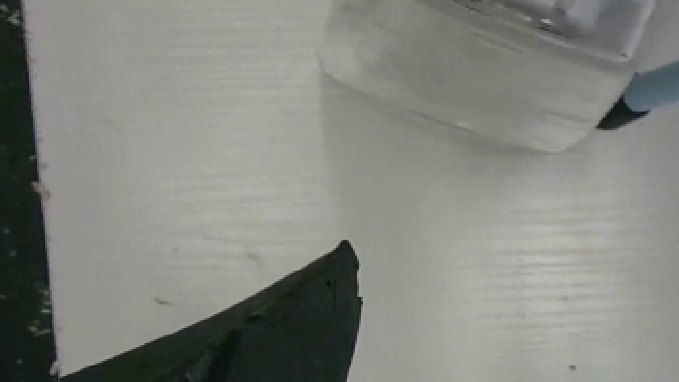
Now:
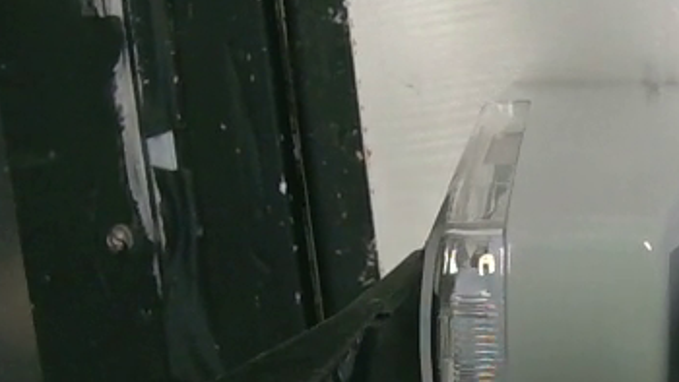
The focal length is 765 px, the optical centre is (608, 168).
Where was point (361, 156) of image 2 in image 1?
[38, 190]
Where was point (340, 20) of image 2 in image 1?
[15, 25]
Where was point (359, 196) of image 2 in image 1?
[32, 241]
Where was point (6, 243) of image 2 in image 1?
out of view
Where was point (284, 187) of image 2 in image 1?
out of view
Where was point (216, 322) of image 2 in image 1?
out of view
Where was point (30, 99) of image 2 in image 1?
out of view
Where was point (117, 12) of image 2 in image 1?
out of view
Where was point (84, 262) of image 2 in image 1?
out of view
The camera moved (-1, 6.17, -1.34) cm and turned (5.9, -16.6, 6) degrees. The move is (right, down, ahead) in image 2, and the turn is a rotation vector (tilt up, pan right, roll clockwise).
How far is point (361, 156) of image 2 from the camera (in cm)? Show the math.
In image 1: (38, 190)
Lens distortion: too large to triangulate
Depth by eye ~ 32.7 cm
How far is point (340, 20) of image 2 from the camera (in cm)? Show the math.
In image 1: (15, 25)
Lens distortion: too large to triangulate
Depth by eye ~ 32.7 cm
